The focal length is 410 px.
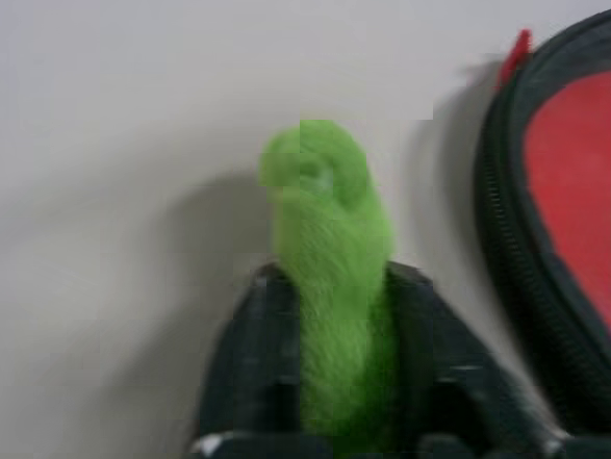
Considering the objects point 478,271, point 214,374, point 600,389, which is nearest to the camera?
point 214,374

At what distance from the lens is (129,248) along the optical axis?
0.338 feet

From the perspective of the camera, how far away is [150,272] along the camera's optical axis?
0.101 meters

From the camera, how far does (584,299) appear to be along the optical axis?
0.305 feet

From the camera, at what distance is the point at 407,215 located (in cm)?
12.2

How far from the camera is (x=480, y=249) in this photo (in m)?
0.119

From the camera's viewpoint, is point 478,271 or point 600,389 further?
point 478,271

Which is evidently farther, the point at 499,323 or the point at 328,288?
the point at 499,323

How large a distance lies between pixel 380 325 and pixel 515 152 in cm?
6.2

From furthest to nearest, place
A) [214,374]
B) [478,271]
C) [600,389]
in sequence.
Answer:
[478,271], [600,389], [214,374]

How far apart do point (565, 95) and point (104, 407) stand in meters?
0.152

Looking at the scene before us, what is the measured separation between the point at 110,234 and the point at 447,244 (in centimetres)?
9.4

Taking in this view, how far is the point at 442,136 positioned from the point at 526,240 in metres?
0.053

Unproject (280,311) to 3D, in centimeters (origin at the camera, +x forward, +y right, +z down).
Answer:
(7.0, -0.4, 1.4)

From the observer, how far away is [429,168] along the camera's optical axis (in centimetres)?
13.0

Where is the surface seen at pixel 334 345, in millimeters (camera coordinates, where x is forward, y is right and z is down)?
(72, 5, 21)

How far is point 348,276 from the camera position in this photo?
0.250 feet

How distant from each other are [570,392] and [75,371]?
111 mm

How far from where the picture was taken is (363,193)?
0.089 metres

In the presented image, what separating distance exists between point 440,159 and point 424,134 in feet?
0.034

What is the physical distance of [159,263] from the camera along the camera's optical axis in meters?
0.102

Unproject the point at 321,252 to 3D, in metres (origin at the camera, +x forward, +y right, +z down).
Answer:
(0.076, 0.003, 0.004)

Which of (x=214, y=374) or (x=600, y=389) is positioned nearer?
(x=214, y=374)
